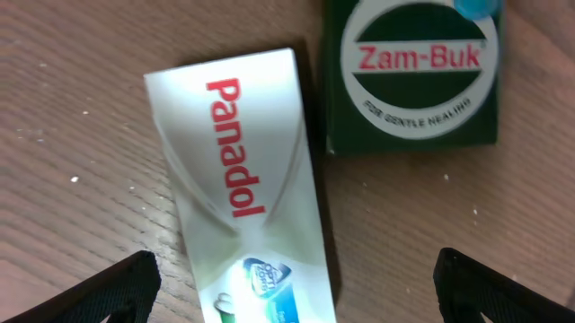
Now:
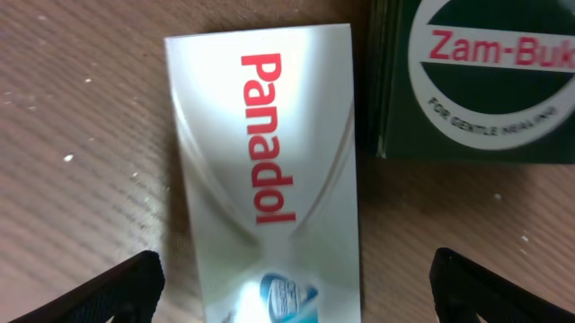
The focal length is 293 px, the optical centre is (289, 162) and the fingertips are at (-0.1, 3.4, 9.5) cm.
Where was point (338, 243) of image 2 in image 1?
[303, 228]
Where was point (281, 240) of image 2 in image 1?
[256, 230]
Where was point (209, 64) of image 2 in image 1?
[181, 92]
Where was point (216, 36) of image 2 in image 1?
[185, 69]
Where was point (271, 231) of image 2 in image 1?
[246, 223]
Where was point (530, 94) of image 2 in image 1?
[447, 90]
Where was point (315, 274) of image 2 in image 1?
[287, 255]
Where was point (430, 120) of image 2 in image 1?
[367, 119]
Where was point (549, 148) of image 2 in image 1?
[470, 132]
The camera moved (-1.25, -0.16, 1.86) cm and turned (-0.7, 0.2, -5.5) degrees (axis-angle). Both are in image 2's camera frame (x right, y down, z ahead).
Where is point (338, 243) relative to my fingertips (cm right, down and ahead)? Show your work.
Match in image 1: (303, 228)
Lens distortion: small
Corrected for the turn = (303, 228) rotated by (0.7, -0.2, 5.5) degrees = (296, 225)
Shift in x = 296 − 338 = -42 px
Pixels from centre = 296 − 289 = 7 px
Depth = (focal length × move right − pixels from centre × move ahead) ÷ shift = (293 × (-1.25) − 7 × 1.86) ÷ (-42) = (-366.25 − 13.02) ÷ (-42) = -379.27 ÷ (-42) = 9.0 cm
Right of the camera = (x − centre x) × depth ÷ focal length = (338 − 289) × 9.0 ÷ 293 = 1.5 cm
Down from the camera = (y − centre y) × depth ÷ focal length = (243 − 162) × 9.0 ÷ 293 = 2.5 cm
From the fingertips = (right, down, depth) − fingertips = (1.5, 2.5, 9.0) − (-0.1, 3.4, 9.5) = (1.6, -0.9, -0.5) cm
Between the fingers? maybe
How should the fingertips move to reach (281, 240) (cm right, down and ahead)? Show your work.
Match in image 1: (256, 230)
Lens distortion: small
Corrected for the turn = (256, 230) rotated by (0.7, -0.2, 5.5) degrees = (249, 223)
Shift in x = 249 − 281 = -32 px
Pixels from centre = 249 − 289 = -40 px
Depth = (focal length × move right − pixels from centre × move ahead) ÷ shift = (293 × (-1.25) − (-40) × 1.86) ÷ (-32) = (-366.25 − (-74.4)) ÷ (-32) = -291.85 ÷ (-32) = 9.1 cm
Right of the camera = (x − centre x) × depth ÷ focal length = (281 − 289) × 9.1 ÷ 293 = -0.2 cm
Down from the camera = (y − centre y) × depth ÷ focal length = (240 − 162) × 9.1 ÷ 293 = 2.4 cm
From the fingertips = (right, down, depth) − fingertips = (-0.2, 2.4, 9.1) − (-0.1, 3.4, 9.5) = (-0.1, -1.0, -0.4) cm
Between the fingers? yes
